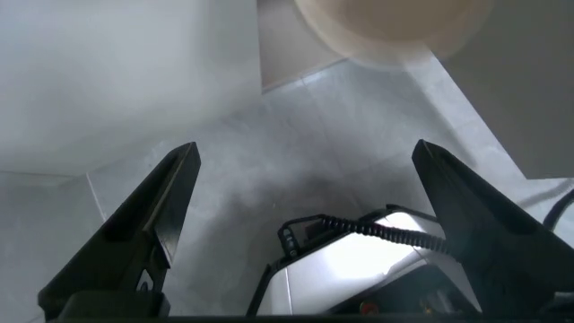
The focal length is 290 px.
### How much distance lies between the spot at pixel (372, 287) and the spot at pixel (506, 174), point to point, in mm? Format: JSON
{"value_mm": 530}

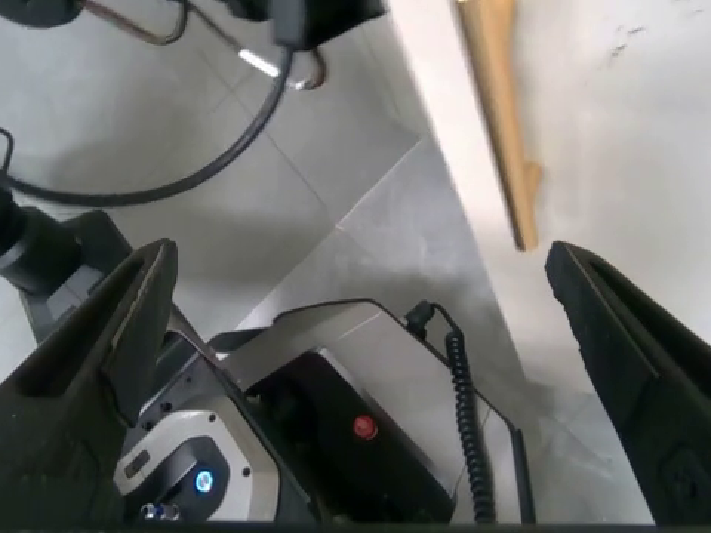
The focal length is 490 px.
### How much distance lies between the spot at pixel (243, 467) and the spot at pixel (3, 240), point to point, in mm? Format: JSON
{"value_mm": 344}

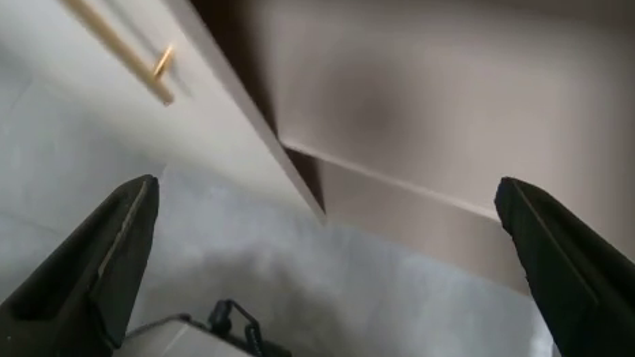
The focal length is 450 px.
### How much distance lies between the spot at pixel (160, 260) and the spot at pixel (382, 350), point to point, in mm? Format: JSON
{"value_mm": 511}

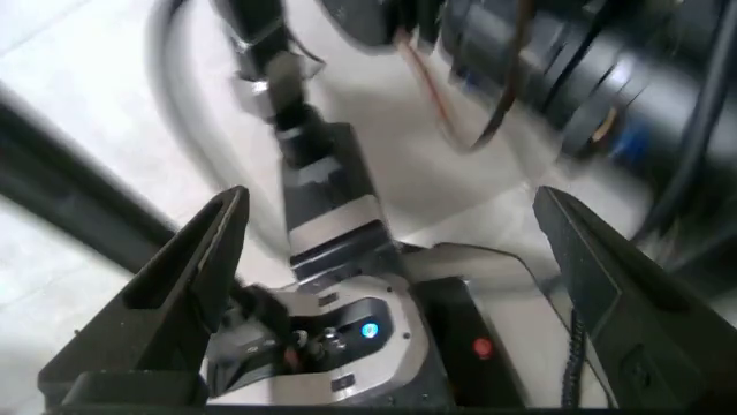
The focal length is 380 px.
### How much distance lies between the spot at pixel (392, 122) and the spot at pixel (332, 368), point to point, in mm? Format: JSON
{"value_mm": 547}

